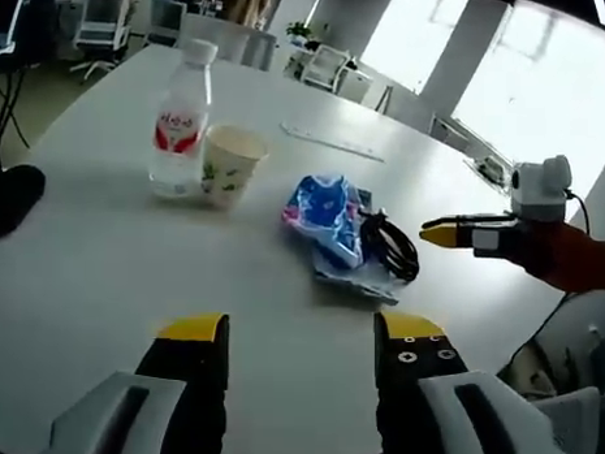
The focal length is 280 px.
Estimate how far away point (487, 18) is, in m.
2.10
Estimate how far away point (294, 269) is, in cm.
28.8
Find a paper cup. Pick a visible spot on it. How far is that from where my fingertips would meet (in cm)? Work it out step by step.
Where the fingertips would meet: pixel (297, 301), depth ≈ 12.4 cm
Paper cup: pixel (243, 158), depth ≈ 27.4 cm
Ahead = object depth − fingertip depth = 27.4 − 12.4 = 15.0 cm
Right of the fingertips ≈ -5.7 cm
Down from the fingertips ≈ -8.9 cm
Distance = √(ahead² + right² + down²) = √(15.0² + (-5.7)² + (-8.9)²) = 18.3 cm
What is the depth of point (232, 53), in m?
1.05
